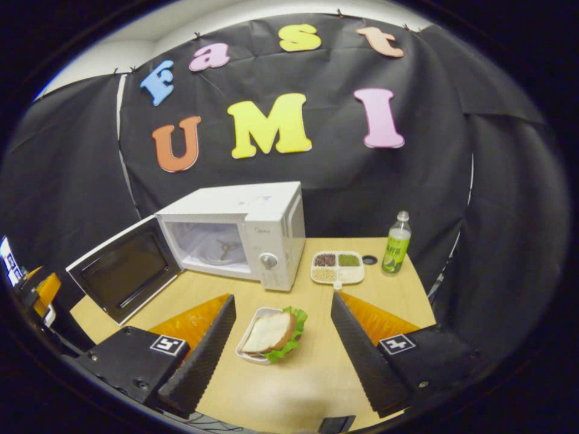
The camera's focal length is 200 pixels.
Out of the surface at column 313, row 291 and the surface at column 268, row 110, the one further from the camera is the surface at column 268, row 110.
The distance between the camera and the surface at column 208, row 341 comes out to seven centimetres.
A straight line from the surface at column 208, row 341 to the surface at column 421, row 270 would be one hundred eleven centimetres long.
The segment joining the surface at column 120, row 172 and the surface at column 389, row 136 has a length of one hundred forty-seven centimetres.
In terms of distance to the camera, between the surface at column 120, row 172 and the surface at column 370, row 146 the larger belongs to the surface at column 120, row 172.
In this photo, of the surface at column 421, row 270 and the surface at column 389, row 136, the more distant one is the surface at column 421, row 270.
